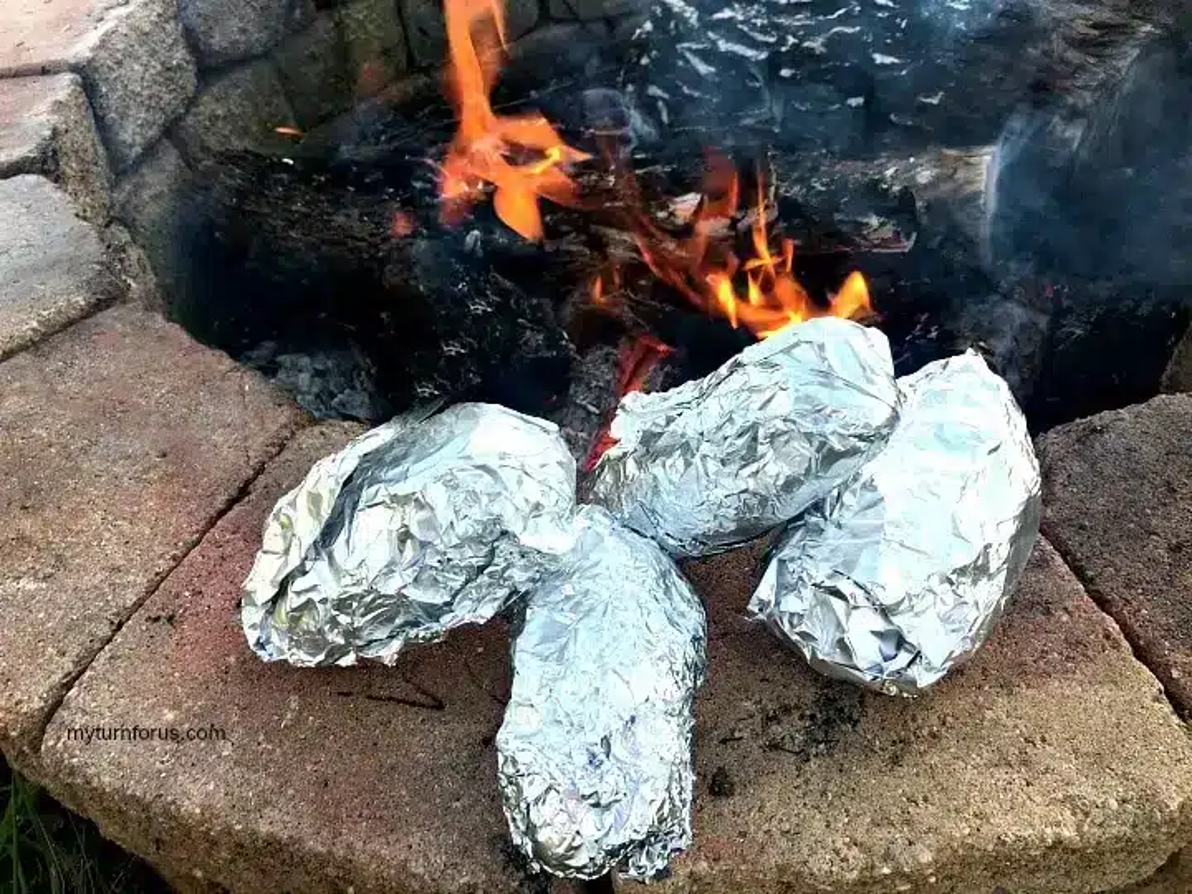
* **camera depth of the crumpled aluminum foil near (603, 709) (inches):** 21.3
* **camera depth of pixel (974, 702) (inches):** 23.6
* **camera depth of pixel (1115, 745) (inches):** 23.0
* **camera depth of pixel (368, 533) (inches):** 22.3
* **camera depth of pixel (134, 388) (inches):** 28.9
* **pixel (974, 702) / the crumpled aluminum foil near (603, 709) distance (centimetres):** 16.1
